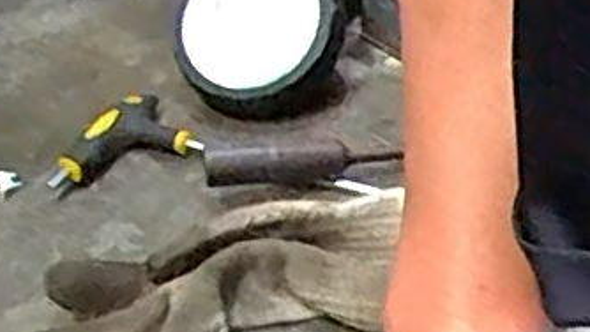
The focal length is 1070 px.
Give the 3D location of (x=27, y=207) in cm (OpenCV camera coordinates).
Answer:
(-15.2, 2.4, 63.7)

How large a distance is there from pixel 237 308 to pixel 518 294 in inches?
9.33

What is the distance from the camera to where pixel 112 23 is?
0.791m

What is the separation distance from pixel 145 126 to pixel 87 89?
7.8cm

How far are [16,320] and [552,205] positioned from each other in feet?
1.214

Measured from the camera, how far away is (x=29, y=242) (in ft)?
2.035

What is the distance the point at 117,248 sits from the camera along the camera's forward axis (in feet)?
1.988

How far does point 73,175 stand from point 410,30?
1.080 ft

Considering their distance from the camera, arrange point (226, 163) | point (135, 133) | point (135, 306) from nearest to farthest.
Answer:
point (135, 306), point (226, 163), point (135, 133)

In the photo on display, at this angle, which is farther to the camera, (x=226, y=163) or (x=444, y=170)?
(x=226, y=163)

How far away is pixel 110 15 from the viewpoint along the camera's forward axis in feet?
2.609

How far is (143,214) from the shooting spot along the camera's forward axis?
2.064 ft

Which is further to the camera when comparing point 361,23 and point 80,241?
point 361,23

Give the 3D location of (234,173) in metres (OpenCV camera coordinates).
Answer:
(-0.033, 0.005, 0.610)

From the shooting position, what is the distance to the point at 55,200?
63.9 cm

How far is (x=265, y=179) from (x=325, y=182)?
39mm

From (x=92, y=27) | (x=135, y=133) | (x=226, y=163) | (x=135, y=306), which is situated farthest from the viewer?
(x=92, y=27)

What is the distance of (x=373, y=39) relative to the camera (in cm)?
73.2

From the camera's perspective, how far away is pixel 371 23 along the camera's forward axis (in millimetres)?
730

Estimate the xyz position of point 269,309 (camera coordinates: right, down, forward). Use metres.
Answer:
(-0.013, 0.073, 0.550)

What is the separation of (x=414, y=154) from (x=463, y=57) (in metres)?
0.039

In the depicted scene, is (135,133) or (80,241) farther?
(135,133)

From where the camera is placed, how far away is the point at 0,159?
672 mm
